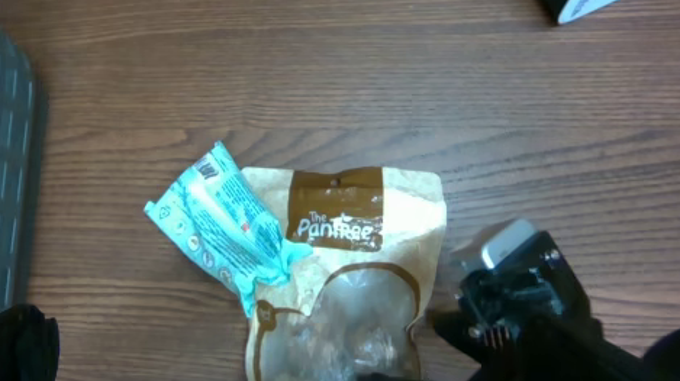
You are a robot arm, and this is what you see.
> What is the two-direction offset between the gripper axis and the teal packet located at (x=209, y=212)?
0.046 meters to the left, 0.105 meters down.
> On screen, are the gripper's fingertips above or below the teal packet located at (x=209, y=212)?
Below.
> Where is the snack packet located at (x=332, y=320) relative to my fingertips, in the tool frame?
0.041 meters to the right, 0.165 meters down, 0.173 meters forward.
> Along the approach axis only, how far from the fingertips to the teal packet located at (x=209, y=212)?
0.218 meters.
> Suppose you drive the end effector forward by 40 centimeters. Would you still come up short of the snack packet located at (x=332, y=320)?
No.
